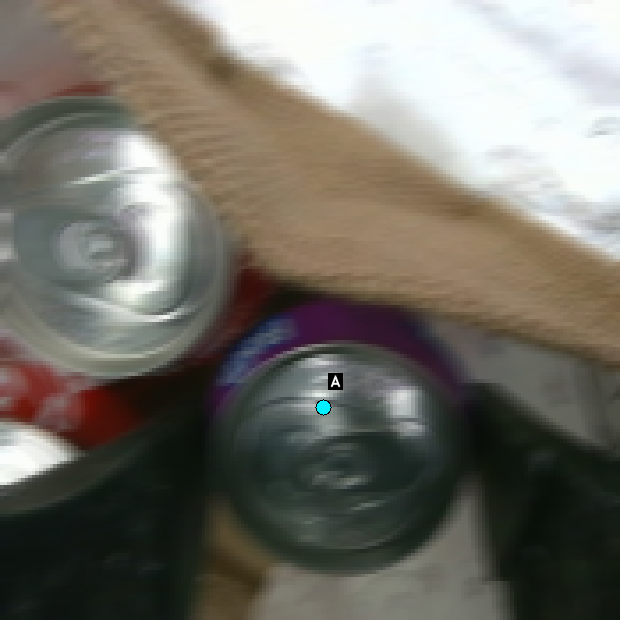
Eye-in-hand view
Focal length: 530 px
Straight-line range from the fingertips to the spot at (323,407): 46 mm.
